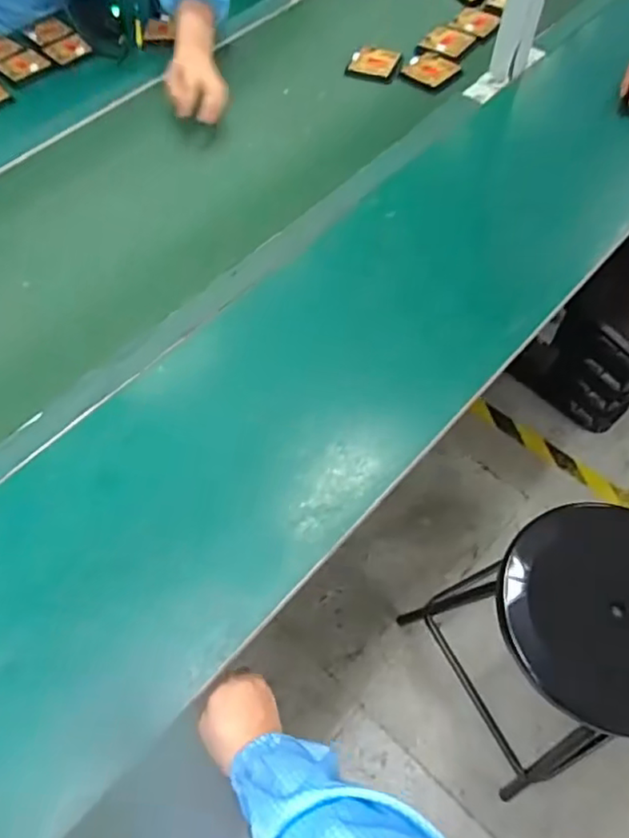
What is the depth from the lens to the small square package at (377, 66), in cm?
100.1
